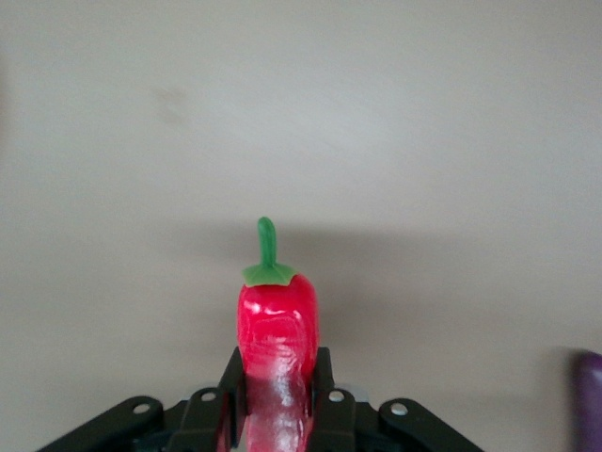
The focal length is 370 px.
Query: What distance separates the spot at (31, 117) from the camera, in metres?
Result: 0.308 m
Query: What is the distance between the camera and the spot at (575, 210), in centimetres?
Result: 30.2 cm
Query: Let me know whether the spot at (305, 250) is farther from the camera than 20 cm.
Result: yes
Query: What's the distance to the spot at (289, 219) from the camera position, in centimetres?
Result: 31.2 cm
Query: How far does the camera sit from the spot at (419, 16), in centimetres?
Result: 28.5 cm
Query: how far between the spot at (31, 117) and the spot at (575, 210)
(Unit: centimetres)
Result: 46.6 cm
